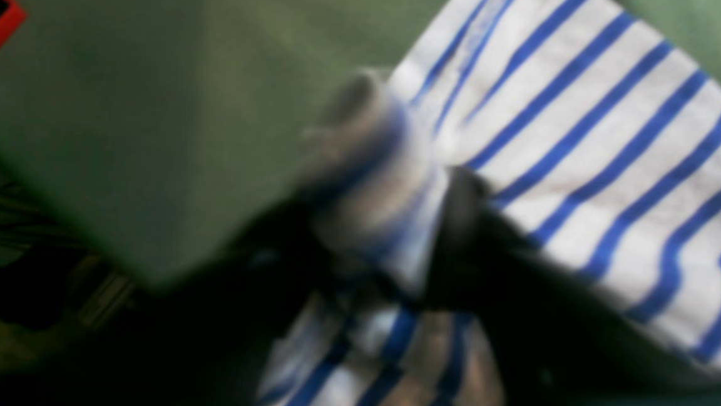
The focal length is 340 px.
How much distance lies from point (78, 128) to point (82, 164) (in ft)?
0.046

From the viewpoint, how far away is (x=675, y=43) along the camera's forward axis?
12.9cm

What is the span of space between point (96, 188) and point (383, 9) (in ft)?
0.404

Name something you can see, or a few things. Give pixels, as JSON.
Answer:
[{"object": "striped t-shirt", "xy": [601, 138]}]

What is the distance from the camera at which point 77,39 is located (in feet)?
0.444

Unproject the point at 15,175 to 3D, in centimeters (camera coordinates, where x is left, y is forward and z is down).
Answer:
(12.0, 12.4, -0.9)

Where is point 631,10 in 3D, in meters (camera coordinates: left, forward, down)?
(-0.113, 0.134, -0.080)

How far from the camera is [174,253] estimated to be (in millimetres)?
116

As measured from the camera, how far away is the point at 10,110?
0.129m

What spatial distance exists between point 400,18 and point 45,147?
0.451ft

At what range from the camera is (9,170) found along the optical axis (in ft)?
0.410

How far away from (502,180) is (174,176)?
0.112 m

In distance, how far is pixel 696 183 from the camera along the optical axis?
0.382ft

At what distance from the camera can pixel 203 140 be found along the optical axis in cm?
12.5

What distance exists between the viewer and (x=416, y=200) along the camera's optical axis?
0.317 ft
